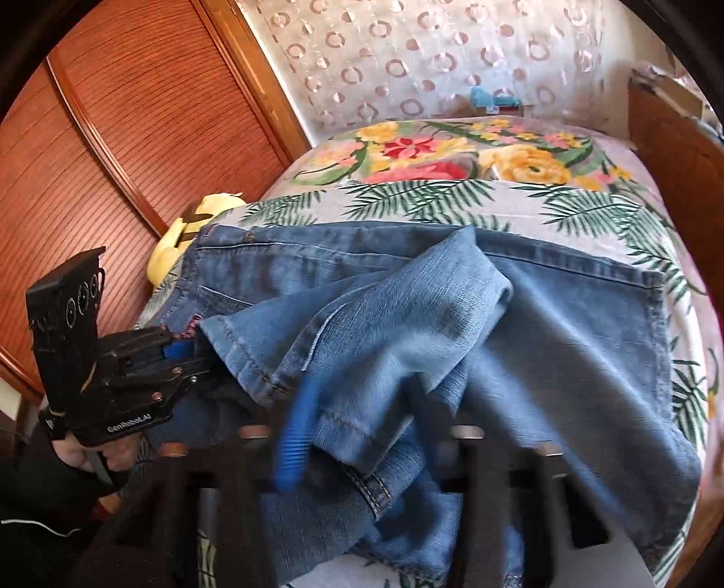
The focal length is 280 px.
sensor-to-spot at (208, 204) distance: 26 in.
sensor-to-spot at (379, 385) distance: 4 in.
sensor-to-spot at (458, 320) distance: 5 in.
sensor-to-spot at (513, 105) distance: 46 in.
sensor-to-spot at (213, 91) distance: 28 in.
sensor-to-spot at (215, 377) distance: 6 in.
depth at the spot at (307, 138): 79 in.
